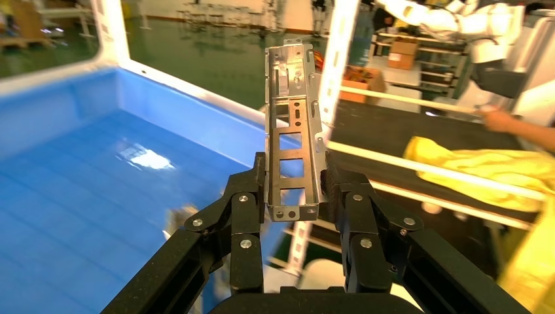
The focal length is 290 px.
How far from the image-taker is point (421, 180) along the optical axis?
3.347 ft

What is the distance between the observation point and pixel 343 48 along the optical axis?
0.47 meters

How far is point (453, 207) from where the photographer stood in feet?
3.15

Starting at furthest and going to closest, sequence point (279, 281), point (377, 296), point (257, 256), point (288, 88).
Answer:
point (279, 281)
point (288, 88)
point (257, 256)
point (377, 296)

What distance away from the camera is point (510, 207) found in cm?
89.9

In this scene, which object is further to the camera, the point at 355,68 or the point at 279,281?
the point at 355,68

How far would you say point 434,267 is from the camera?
0.09 meters

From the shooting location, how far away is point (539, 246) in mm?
846

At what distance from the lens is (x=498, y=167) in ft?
3.12

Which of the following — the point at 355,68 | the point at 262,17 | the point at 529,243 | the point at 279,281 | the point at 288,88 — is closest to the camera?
the point at 288,88

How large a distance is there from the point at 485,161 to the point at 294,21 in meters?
4.94

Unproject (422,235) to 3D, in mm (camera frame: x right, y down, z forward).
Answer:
(50, 26, 99)

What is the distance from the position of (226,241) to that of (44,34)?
5778 millimetres

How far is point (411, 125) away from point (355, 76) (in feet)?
1.81

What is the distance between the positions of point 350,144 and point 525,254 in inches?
26.02

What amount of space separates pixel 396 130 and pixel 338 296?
1395mm

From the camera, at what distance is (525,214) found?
2.925ft

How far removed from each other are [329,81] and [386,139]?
836mm

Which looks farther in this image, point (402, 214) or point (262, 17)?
point (262, 17)

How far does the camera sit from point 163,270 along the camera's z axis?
8.5 cm

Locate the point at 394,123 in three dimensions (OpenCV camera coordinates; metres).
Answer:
(0.582, -0.185, 1.416)

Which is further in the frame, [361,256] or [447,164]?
[447,164]

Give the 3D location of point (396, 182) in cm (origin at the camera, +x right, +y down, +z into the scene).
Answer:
(42.9, 7.9, 102.7)
